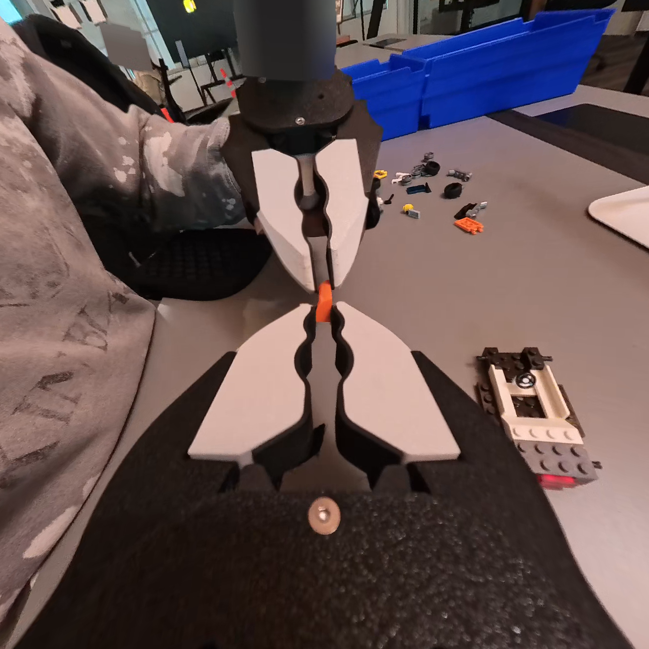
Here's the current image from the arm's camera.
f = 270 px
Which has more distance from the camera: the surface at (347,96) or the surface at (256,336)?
surface at (347,96)
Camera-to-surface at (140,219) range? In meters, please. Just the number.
0.355
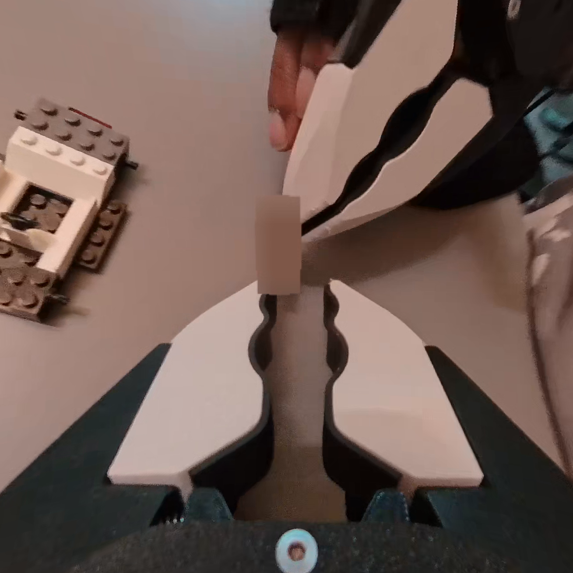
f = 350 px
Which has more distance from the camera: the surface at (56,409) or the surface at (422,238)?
surface at (422,238)
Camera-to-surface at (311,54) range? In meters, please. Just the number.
0.130
